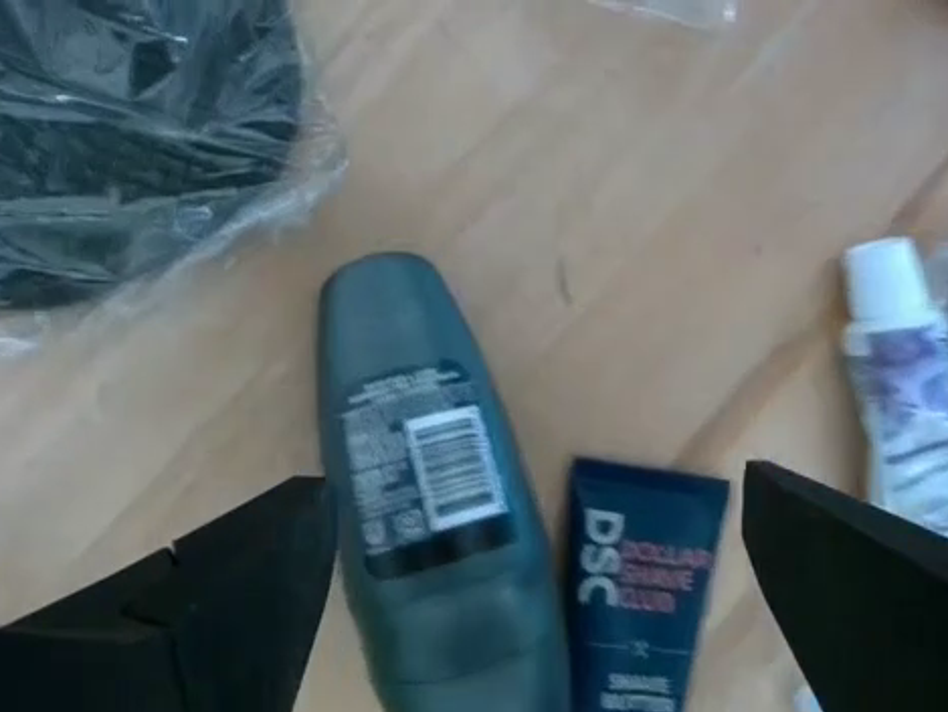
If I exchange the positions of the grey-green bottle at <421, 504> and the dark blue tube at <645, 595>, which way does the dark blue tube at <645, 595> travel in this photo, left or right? Left.
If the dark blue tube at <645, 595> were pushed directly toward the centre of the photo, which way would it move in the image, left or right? Left.
